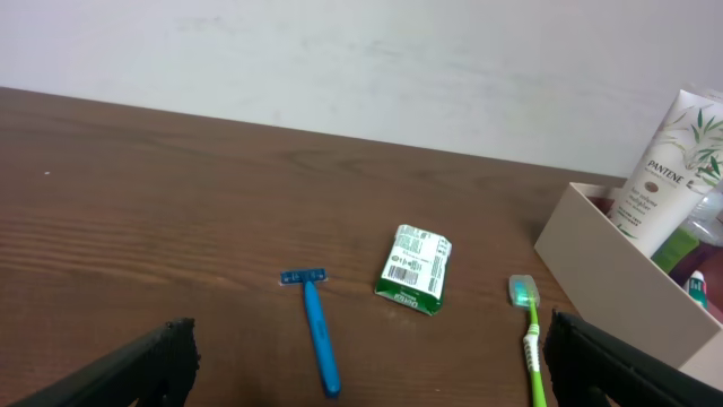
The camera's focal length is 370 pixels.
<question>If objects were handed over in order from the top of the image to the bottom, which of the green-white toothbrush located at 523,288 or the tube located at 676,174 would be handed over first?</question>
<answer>the tube</answer>
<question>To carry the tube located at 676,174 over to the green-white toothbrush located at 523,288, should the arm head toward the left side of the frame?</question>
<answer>yes</answer>
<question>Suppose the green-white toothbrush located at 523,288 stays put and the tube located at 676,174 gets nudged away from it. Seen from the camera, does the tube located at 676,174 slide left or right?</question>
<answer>right</answer>
